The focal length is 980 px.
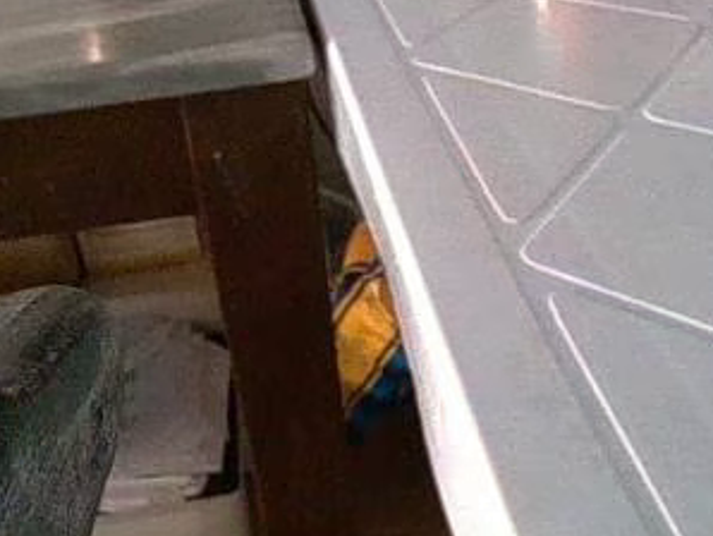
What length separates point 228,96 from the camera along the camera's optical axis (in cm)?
45.1

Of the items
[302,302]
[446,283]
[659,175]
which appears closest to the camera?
[446,283]

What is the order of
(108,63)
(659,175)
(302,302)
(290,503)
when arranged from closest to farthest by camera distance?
(659,175) < (108,63) < (302,302) < (290,503)

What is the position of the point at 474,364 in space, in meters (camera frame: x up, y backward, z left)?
(-0.024, -0.234, -0.029)

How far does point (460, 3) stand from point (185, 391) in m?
0.572

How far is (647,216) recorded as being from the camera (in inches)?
11.29

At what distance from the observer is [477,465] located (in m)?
0.211

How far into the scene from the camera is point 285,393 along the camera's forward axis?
1.895ft

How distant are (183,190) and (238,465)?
0.484 meters

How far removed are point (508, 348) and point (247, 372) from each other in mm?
344

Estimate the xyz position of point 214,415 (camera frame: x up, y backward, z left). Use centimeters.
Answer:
(-14.0, -91.4, 13.4)

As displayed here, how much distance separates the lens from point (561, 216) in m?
0.291

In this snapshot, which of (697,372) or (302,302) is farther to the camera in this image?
(302,302)

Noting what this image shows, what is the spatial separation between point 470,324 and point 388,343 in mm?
627

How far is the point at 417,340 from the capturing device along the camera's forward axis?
26.4 centimetres

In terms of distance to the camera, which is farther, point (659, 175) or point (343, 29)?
point (343, 29)

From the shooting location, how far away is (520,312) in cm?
25.0

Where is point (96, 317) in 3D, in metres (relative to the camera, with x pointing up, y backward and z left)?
(-0.005, -0.096, 0.026)

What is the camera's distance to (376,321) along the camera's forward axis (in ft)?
2.825

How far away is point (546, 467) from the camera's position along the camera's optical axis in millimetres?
201

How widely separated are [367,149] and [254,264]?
186 mm

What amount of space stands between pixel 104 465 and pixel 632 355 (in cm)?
16.0

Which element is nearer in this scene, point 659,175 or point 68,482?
point 68,482
